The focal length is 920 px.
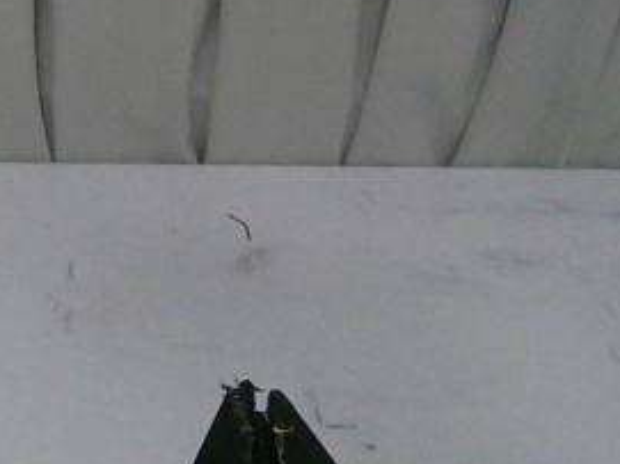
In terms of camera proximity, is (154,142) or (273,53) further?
(154,142)

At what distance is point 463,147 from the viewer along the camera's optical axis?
0.729 meters

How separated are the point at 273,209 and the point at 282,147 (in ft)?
0.197

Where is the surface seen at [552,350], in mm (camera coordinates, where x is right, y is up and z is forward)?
(141, -70, 573)

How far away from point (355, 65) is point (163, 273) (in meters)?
0.211

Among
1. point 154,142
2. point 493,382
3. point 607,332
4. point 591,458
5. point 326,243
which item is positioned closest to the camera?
point 591,458

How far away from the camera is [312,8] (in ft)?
2.037

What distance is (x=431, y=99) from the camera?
69.4 centimetres

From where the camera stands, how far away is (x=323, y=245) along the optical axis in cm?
63.5

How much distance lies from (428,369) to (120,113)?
0.944 ft

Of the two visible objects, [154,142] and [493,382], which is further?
[154,142]

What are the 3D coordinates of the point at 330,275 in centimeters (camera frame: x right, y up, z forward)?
(1.2, -2.8, 60.9)

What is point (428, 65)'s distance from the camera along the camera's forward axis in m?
0.671

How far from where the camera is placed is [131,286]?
57.2 centimetres

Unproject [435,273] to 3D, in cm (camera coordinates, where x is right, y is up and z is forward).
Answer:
(8.0, -2.7, 62.3)

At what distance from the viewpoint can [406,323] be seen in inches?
22.71

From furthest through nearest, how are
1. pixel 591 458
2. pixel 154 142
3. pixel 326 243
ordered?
pixel 154 142
pixel 326 243
pixel 591 458

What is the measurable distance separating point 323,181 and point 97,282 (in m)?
0.209

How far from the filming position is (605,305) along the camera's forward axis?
61.7 cm

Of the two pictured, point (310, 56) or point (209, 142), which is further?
point (209, 142)

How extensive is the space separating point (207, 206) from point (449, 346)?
20.1cm

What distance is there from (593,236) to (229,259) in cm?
26.1

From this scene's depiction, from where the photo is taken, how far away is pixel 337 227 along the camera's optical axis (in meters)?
0.656
